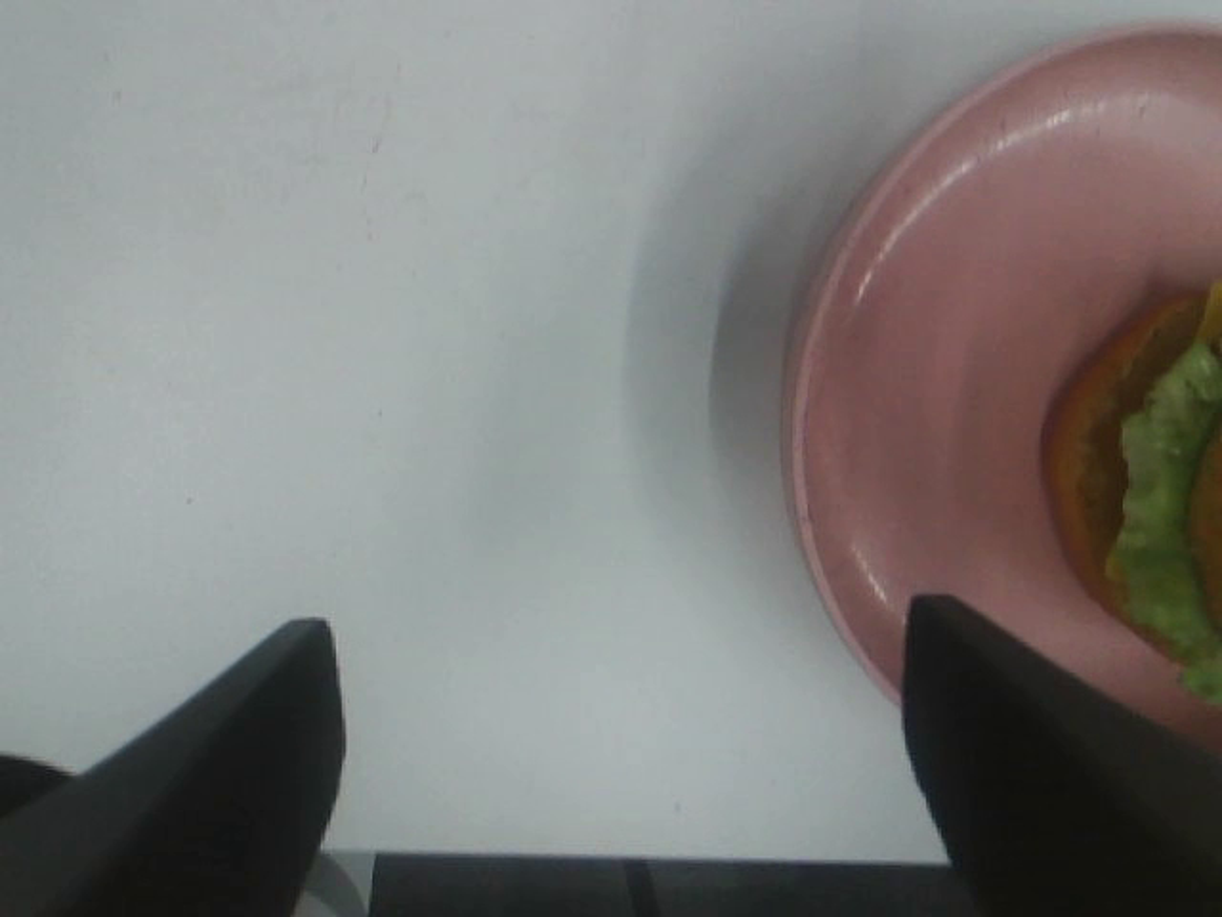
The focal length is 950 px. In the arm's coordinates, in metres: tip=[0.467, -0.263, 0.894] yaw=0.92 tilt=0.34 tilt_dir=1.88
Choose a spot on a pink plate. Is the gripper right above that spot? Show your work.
Pink plate: pixel (1058, 201)
Spot straight below the gripper: (494, 496)
Error right in the image ≈ 0.154 m
Error up in the image ≈ 0.081 m
Image right, in the arm's axes = (cos(yaw), sin(yaw)) = (cos(0.92), sin(0.92)) = (0.606, 0.796)
Image up, in the arm's axes = (-sin(yaw), cos(yaw)) = (-0.796, 0.606)
Move = error right * image right + error up * image up = 0.154 * (0.606, 0.796) + 0.081 * (-0.796, 0.606) = (0.029, 0.172) m
New position = tip + move = (0.467, -0.263) + (0.029, 0.172) = (0.496, -0.091) m
Distance to move = sqrt(0.029^2 + 0.172^2) = 0.174 m
Lined up (within 0.02 m)? 0.174 >= 0.02, so no
